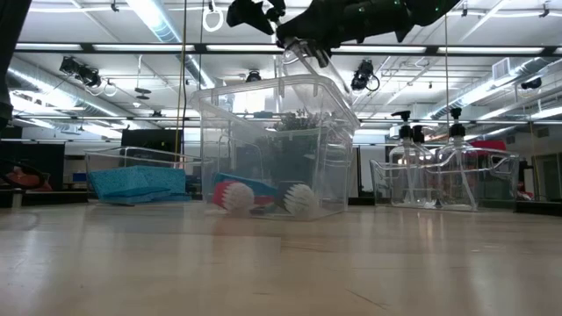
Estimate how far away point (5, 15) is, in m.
0.391
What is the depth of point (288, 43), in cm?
49.2
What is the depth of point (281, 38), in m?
0.493
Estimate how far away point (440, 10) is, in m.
0.460
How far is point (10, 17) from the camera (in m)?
0.398
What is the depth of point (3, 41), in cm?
39.8
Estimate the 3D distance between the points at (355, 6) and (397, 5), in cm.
6.6
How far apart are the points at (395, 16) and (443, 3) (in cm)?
7.2
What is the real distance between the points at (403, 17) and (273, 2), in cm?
20.9
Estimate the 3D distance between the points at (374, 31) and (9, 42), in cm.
54.6
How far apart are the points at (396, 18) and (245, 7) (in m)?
0.254
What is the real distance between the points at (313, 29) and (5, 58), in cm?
44.7
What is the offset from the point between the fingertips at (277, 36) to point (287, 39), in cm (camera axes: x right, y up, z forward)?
1.8, 0.2, 1.5
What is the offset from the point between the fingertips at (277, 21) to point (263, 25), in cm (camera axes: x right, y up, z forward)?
-2.5, 0.4, 2.4
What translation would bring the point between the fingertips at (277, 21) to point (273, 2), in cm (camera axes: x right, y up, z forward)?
-0.6, 1.5, -3.2
